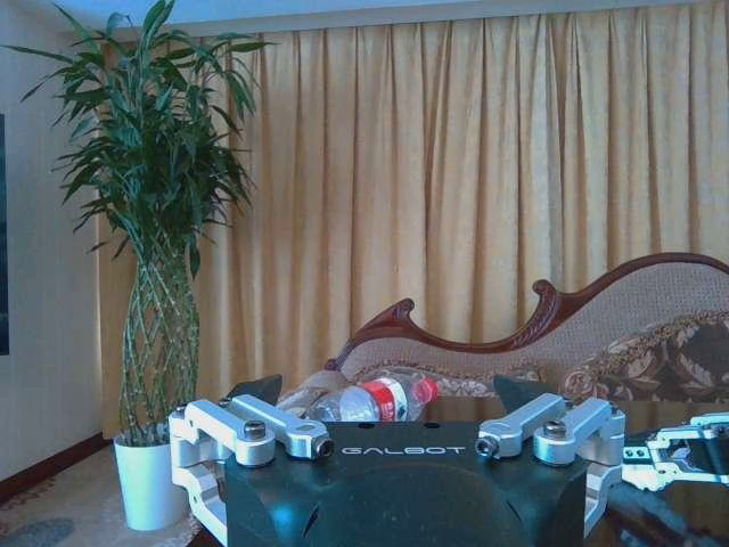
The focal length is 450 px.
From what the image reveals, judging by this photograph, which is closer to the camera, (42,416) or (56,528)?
(56,528)

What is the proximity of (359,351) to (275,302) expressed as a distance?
809 mm

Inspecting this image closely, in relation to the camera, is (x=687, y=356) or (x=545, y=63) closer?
(x=687, y=356)

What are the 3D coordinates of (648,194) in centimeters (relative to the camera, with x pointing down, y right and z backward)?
(-43.5, 145.1, -229.0)

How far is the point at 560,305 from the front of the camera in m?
1.829

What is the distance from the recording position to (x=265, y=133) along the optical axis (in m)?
2.485

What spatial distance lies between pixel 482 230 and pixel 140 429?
1.851 metres

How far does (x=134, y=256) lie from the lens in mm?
2546

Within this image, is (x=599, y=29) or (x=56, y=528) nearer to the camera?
(x=56, y=528)

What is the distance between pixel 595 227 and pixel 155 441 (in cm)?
229.3

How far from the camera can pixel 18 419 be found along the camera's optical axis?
2081mm

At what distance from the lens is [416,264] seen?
2372mm

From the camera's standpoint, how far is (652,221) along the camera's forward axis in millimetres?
2297

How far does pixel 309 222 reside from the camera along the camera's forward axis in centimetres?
246.5

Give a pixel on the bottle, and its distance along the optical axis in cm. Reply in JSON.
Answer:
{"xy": [370, 401], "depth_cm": 50.4}

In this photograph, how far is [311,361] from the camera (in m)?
2.490

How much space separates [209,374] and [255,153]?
4.152ft

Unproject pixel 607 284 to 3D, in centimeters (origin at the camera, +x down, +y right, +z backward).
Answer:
(2.1, 97.2, -179.8)
